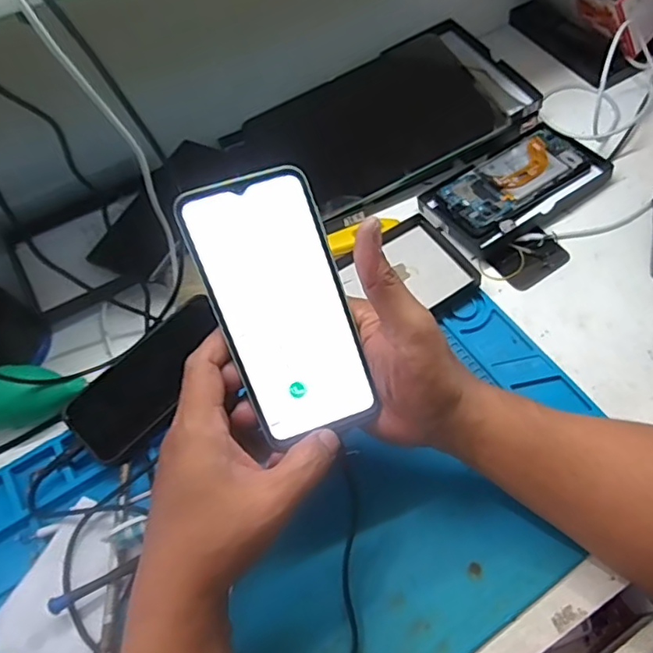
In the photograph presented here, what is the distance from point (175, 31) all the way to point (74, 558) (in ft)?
1.922

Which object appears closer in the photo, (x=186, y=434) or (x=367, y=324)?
(x=186, y=434)

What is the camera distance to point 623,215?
19.81 inches

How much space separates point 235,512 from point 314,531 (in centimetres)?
11.7

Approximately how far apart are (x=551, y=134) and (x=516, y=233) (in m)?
0.139

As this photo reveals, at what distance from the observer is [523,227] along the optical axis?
1.677 feet

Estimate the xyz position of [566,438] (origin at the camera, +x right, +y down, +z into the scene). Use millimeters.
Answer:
(151, 70, 316)

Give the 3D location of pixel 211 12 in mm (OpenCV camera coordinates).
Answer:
(-125, -367, 716)

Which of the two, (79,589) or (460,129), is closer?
(79,589)

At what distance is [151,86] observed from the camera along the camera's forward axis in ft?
2.411

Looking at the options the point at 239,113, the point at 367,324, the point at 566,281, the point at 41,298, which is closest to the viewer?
the point at 367,324

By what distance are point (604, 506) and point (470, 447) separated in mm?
89

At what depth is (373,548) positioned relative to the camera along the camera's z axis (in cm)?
38.2

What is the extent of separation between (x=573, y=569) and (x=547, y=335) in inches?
7.67

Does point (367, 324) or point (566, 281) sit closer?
point (367, 324)

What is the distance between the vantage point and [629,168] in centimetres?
53.6

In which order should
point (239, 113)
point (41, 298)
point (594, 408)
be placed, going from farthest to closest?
point (239, 113) > point (41, 298) > point (594, 408)

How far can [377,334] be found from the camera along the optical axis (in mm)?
333

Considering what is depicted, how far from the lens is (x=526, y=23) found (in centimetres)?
69.3

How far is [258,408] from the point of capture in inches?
14.10

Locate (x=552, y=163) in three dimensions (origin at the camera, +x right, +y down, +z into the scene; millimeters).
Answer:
(234, -167, 538)

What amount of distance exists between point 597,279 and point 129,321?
0.437 m

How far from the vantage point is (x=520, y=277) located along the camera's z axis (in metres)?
0.493
